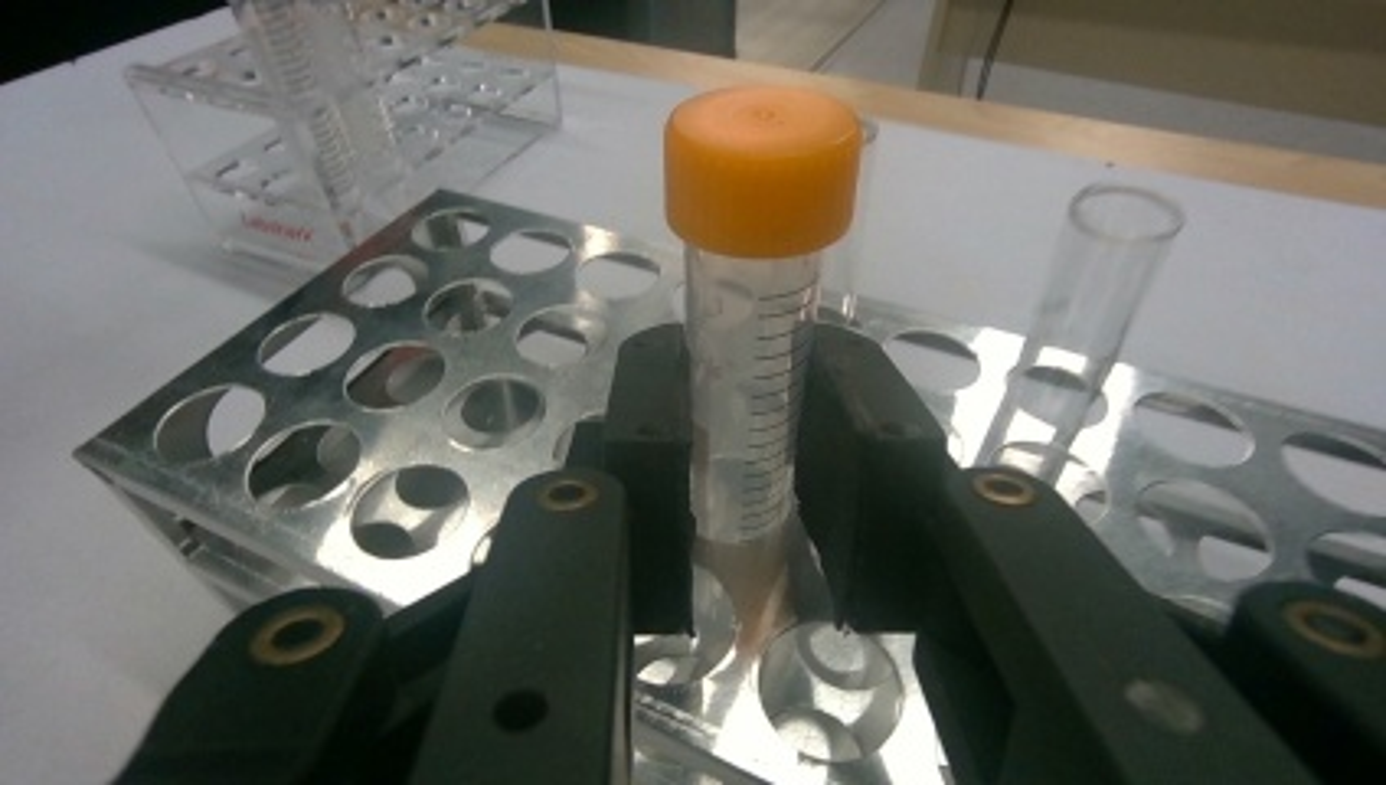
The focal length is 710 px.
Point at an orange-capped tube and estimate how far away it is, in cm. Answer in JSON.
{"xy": [763, 142], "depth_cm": 6.6}
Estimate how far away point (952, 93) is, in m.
1.438
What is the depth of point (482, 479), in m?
0.118
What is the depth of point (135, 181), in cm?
34.0
